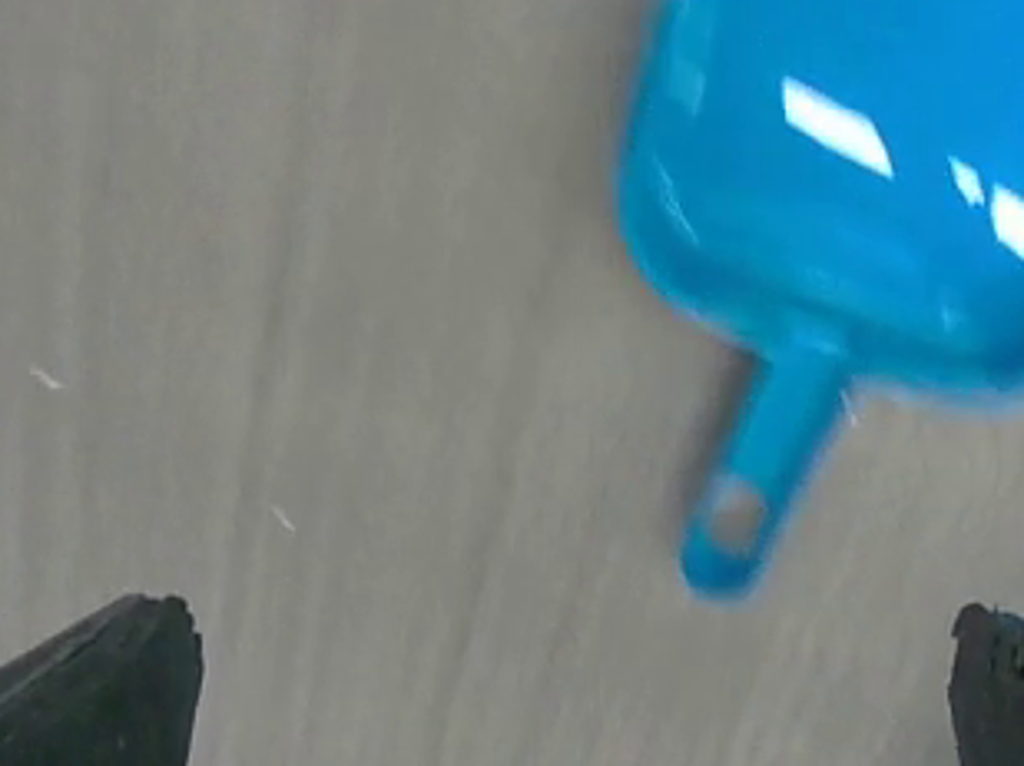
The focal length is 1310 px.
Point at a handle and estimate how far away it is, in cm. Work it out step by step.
Position in the image: (793, 402)
Edge pixels: (725, 451), (799, 488)
Apparent size = sqrt((799 - 725)**2 + (488 - 451)**2) = 83 px
True size ~ 2.1 cm
Distance from the camera = focal length * true size / apparent size = 1310 * 2.1 / 83 = 33.1 cm
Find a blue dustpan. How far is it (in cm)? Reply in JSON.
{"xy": [949, 64], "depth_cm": 28.5}
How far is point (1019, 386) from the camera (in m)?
0.301
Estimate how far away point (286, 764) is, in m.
0.404
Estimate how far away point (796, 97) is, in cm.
29.2
